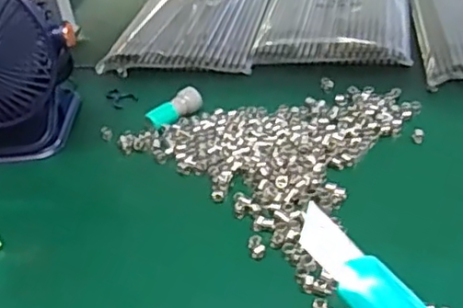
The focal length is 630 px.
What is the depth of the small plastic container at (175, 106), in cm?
64.2
